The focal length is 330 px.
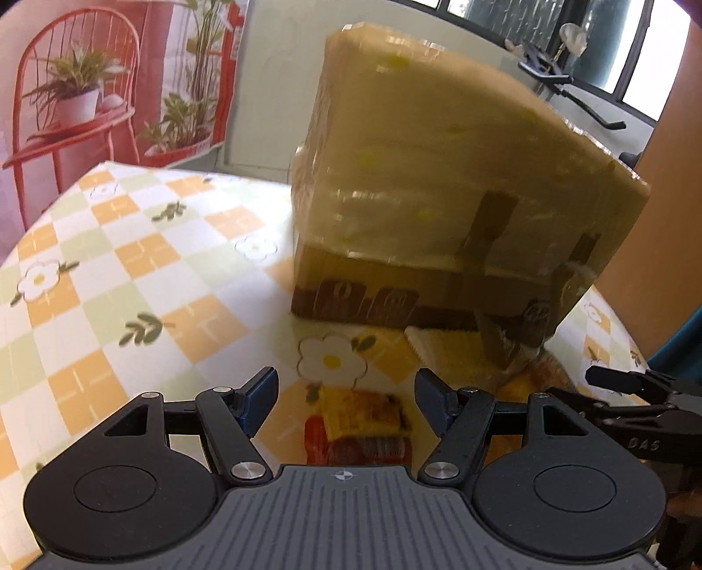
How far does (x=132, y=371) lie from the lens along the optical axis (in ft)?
0.620

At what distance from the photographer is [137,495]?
4.5cm

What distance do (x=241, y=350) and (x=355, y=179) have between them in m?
0.144

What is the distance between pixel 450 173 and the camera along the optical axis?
0.175 m

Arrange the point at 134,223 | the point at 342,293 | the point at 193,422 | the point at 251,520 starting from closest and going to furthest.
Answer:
the point at 251,520 → the point at 193,422 → the point at 342,293 → the point at 134,223

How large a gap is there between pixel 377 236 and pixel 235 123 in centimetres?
144.9

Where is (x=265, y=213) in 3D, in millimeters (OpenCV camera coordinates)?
(-94, -96, 361)

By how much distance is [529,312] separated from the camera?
0.900 feet

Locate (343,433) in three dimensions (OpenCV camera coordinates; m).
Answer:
(-0.002, 0.089, 0.199)

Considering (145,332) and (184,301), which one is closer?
(145,332)

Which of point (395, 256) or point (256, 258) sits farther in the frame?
point (256, 258)

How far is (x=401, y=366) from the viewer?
258 millimetres

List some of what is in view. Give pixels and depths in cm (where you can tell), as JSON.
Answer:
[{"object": "wooden panel", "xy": [658, 219]}, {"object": "tall cardboard box", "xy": [443, 193], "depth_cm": 18.5}, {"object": "checked tablecloth", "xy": [110, 272], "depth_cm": 24.2}]

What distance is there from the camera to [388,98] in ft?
0.471

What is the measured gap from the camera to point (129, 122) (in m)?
0.700

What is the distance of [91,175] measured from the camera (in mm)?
339

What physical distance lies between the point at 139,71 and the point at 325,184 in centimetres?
92.9

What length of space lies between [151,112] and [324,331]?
977 mm
